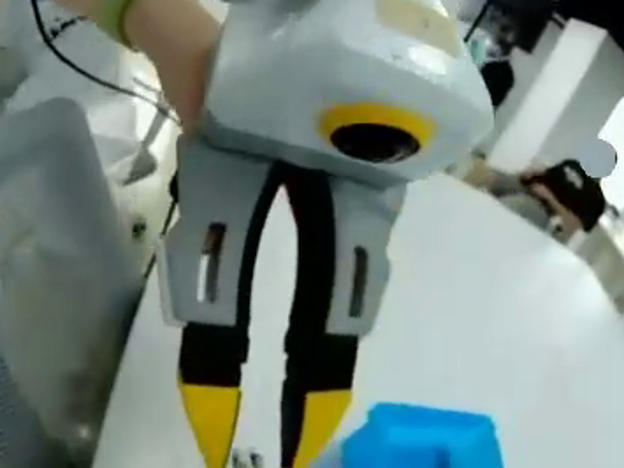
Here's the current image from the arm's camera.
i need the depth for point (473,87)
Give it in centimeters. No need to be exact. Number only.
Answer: 8
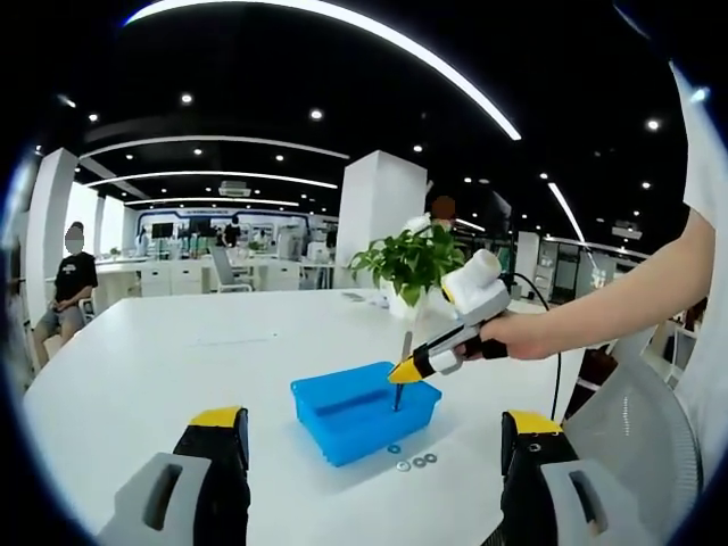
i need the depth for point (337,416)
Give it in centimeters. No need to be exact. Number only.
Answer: 30
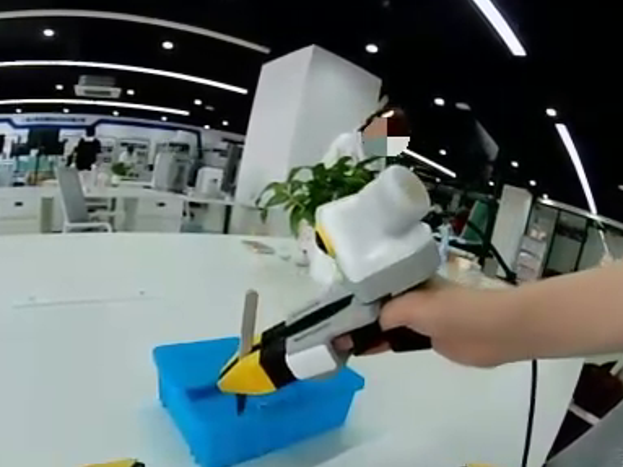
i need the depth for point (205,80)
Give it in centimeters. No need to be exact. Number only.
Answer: 461
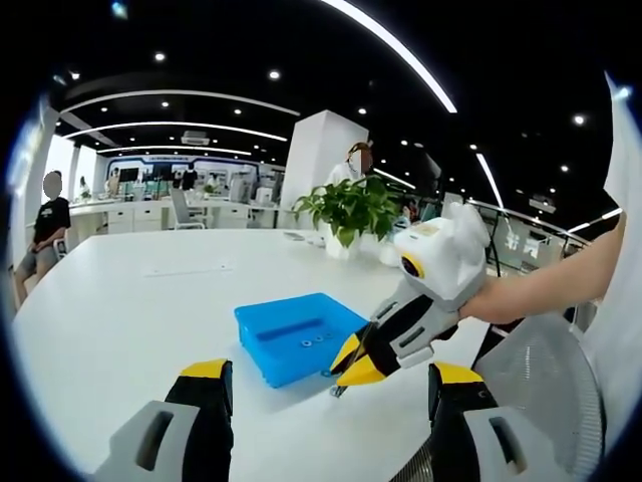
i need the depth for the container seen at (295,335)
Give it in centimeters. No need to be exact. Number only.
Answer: 33
